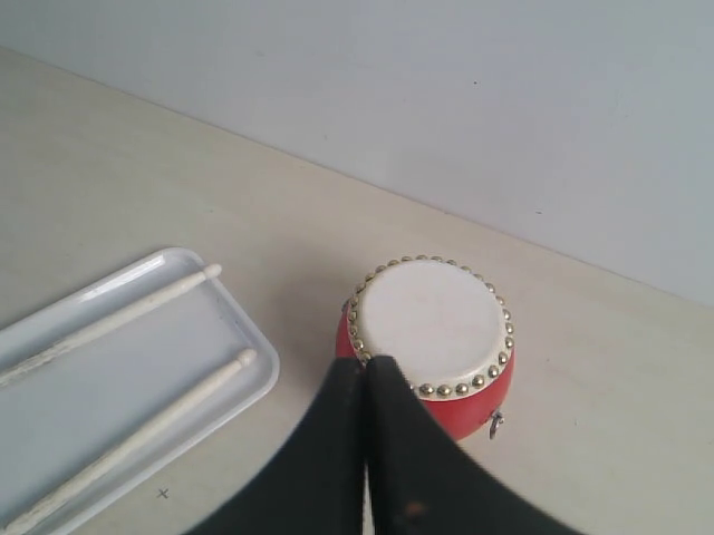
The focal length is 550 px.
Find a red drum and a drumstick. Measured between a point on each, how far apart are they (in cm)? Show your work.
Red drum: pixel (422, 311), depth ~ 41.2 cm
Drumstick: pixel (56, 501), depth ~ 41.1 cm
Gap in the image plane ~ 30.6 cm
Depth gap = 41.2 - 41.1 = 0.1 cm
Straight-line distance = sqrt(gap in the image plane**2 + depth gap**2) = sqrt(30.6**2 + 0.1**2) = 30.6 cm
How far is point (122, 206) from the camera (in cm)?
62.2
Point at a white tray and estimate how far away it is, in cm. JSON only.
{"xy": [68, 411], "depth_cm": 45.8}
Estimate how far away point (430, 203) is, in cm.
64.2
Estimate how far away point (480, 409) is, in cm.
39.4
